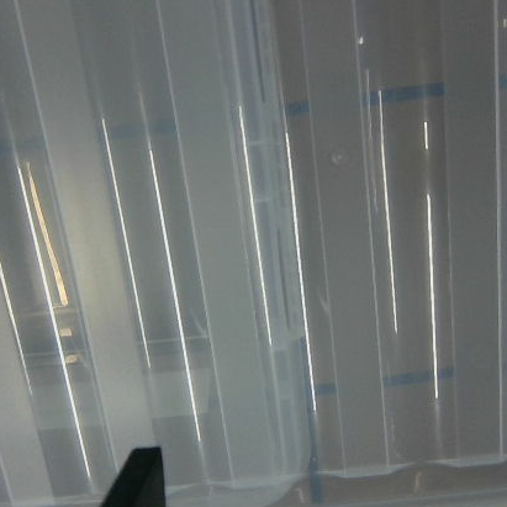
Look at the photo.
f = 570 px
Where does the lid lie vertically with respect to the gripper's line of approach, according to the wrist camera? Tell me briefly.
2.2 inches up in the tool frame.
From where this photo was taken, how far away is the lid? Tell me briefly.
It's 11.0 inches away.
